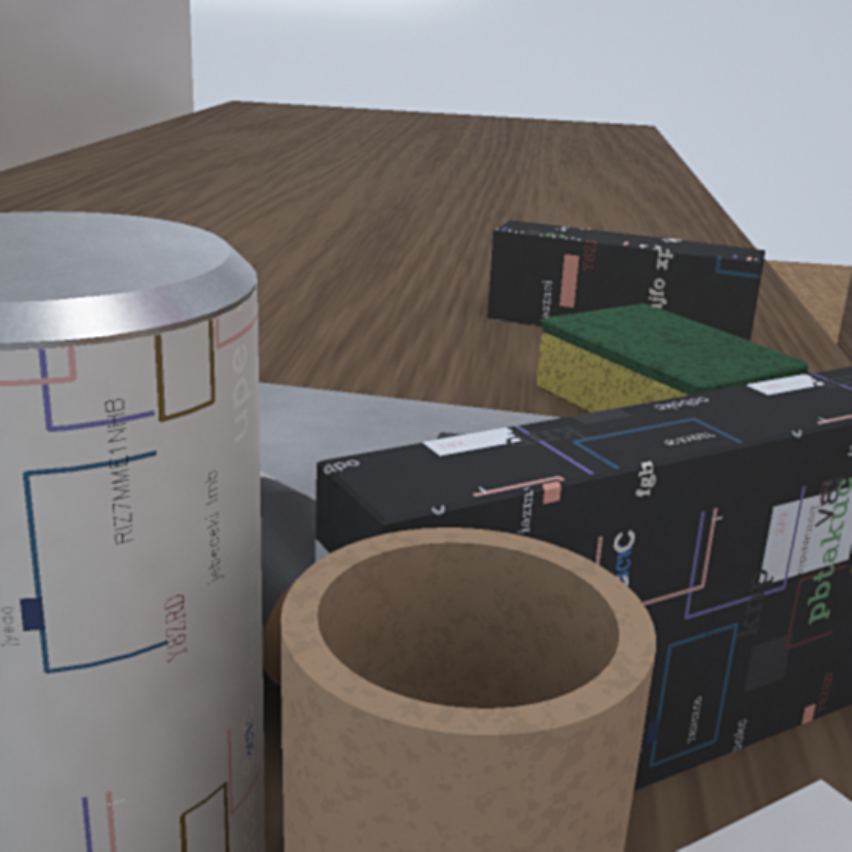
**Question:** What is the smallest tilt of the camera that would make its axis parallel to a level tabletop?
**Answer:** 22 deg

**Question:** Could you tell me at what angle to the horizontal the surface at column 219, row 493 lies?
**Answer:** 90 deg

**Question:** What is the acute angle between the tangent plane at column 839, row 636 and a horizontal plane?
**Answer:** 90 deg

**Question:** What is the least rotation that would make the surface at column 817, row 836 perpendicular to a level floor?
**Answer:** 90 deg

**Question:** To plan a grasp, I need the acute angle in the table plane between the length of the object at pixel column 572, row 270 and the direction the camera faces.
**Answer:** 70 deg

